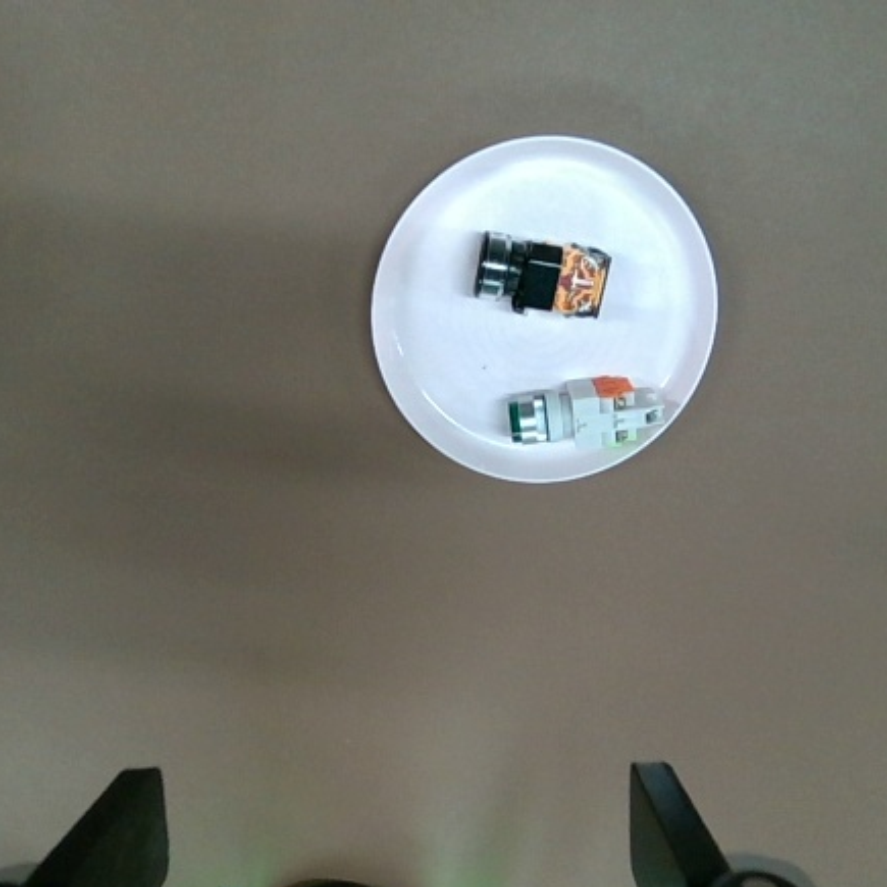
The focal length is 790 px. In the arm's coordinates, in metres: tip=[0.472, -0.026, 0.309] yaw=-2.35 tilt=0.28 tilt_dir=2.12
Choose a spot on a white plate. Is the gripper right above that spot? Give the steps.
White plate: at (476, 378)
Spot straight below the gripper: (460, 392)
Offset right in the image ≈ 0.009 m
Offset up in the image ≈ 0.008 m
Image right, in the arm's axes = (cos(yaw), sin(yaw)) = (cos(-2.35), sin(-2.35)) = (-0.703, -0.711)
Image up, in the arm's axes = (-sin(yaw), cos(yaw)) = (0.711, -0.703)
Move = offset right × image right + offset up × image up = 0.009 × (-0.703, -0.711) + 0.008 × (0.711, -0.703) = (-0.001, -0.012) m
Goal = tip + move = (0.472, -0.026) + (-0.001, -0.012) = (0.471, -0.038) m
Distance to move = √((-0.001)² + (-0.012)²) = 0.012 m
Lined up (within 0.02 m)? 0.012 < 0.02, so yes
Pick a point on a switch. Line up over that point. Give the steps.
Switch: at (543, 272)
Spot straight below the gripper: (460, 392)
Offset right in the image ≈ 0.044 m
Offset up in the image ≈ 0.070 m
Image right, in the arm's axes = (cos(yaw), sin(yaw)) = (cos(-2.35), sin(-2.35)) = (-0.703, -0.711)
Image up, in the arm's axes = (-sin(yaw), cos(yaw)) = (0.711, -0.703)
Move = offset right × image right + offset up × image up = 0.044 × (-0.703, -0.711) + 0.070 × (0.711, -0.703) = (0.019, -0.080) m
Goal = tip + move = (0.472, -0.026) + (0.019, -0.080) = (0.491, -0.106) m
Distance to move = √(0.019² + (-0.080)²) = 0.082 m
Lined up already (within 0.02 m)? 0.082 ≥ 0.02, so no
